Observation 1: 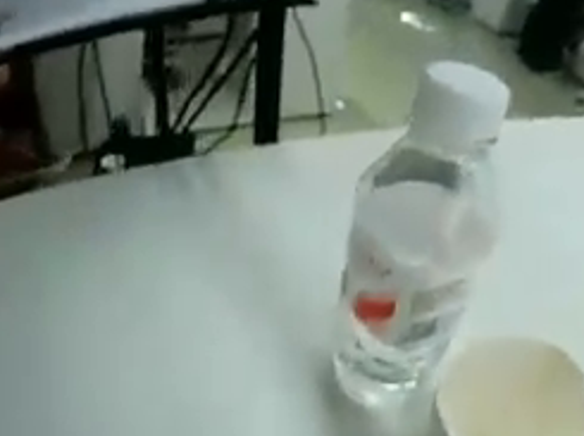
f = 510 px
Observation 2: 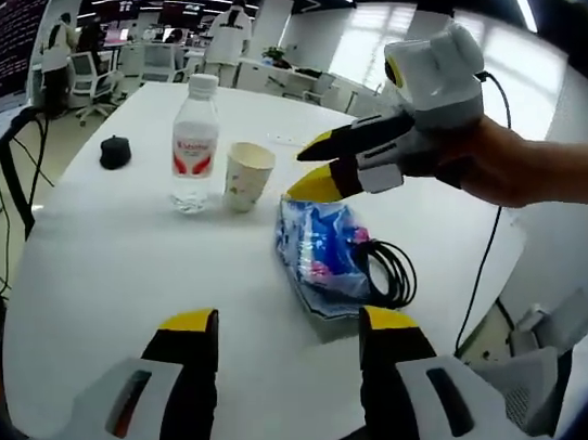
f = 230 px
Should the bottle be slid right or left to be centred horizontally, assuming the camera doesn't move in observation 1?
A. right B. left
B
